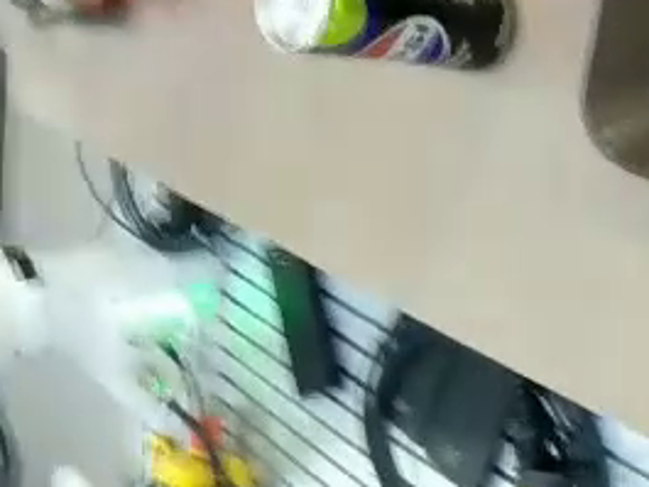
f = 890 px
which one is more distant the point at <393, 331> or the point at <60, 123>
The point at <60, 123>
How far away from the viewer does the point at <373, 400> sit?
~71.9 cm
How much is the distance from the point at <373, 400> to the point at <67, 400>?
~323.1 cm
